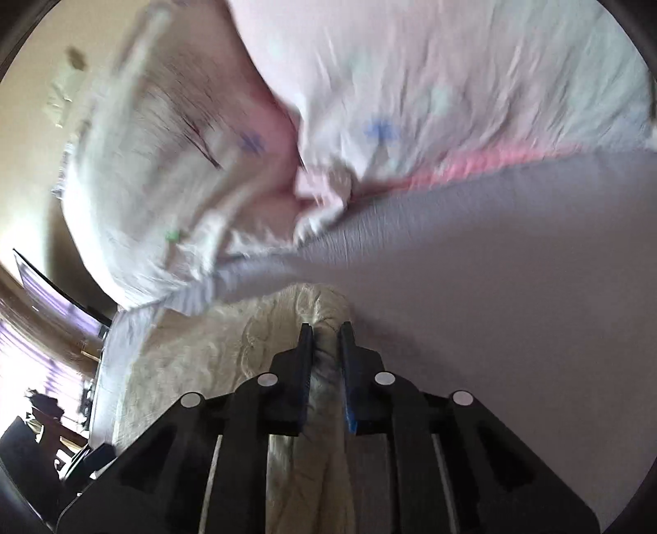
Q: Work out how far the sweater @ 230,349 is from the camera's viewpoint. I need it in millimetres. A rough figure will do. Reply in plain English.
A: It's about 144mm away.
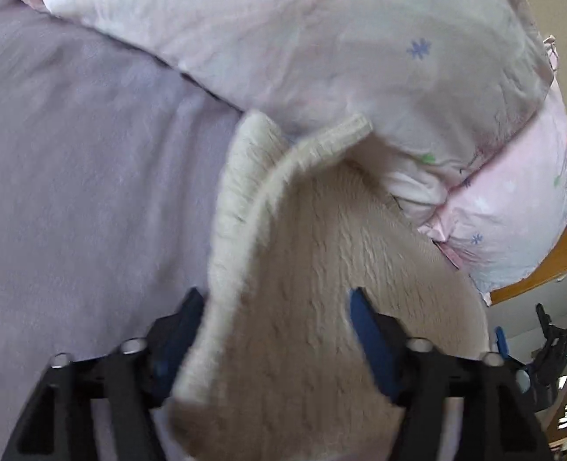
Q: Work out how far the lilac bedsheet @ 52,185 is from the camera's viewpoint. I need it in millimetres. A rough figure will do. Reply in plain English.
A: It's about 92mm away.
